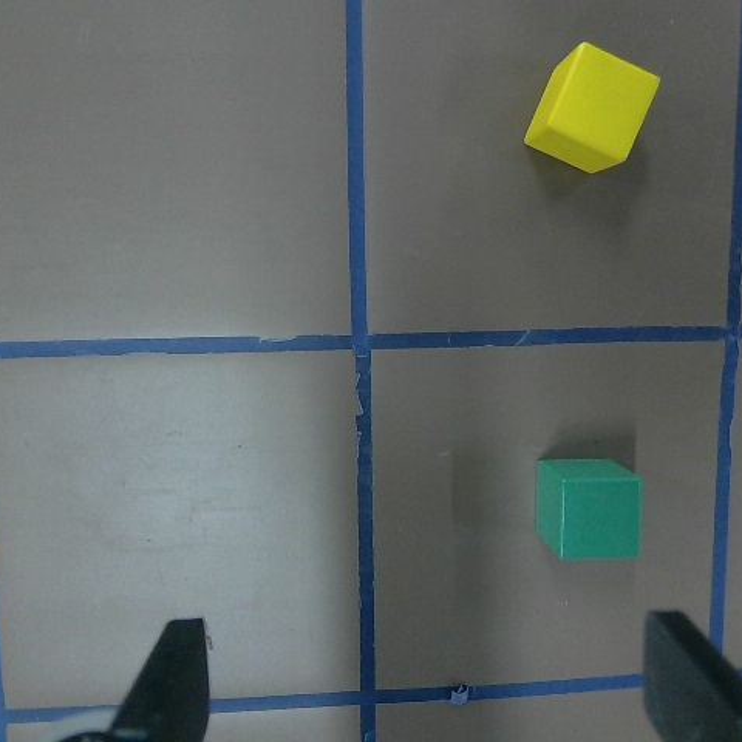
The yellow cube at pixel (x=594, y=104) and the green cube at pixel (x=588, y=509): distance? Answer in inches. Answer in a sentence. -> They're about 9 in apart.
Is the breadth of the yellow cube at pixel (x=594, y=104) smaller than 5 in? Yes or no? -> yes
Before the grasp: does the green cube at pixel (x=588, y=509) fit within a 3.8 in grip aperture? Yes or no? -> yes
